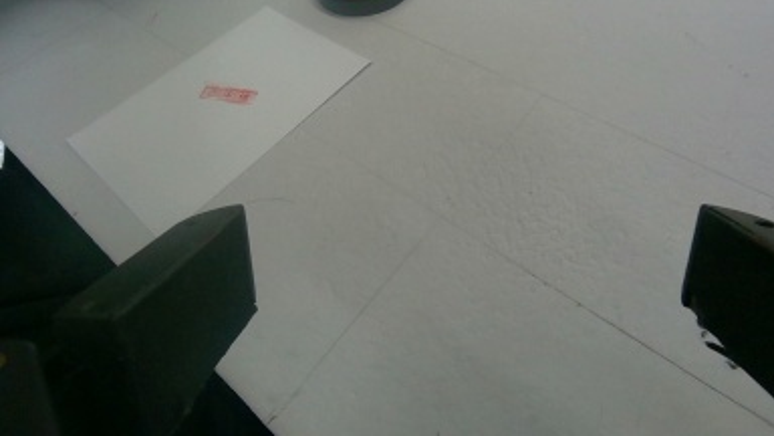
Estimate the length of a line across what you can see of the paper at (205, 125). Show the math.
Actual span ≈ 14.8 cm
Edges: (112, 188), (332, 42)
Apparent span = √((332 − 112)² + (188 − 42)²) = 264 px
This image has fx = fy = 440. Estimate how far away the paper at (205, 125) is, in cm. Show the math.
Depth = focal length × actual span / apparent span = 440 × 14.8 / 264 = 24.7 cm
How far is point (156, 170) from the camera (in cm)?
23.2
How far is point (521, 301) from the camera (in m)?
0.178
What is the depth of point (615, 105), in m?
0.227
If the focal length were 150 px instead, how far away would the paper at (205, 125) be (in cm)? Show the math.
Depth = focal length × actual span / apparent span = 150 × 14.8 / 264 = 8.4 cm
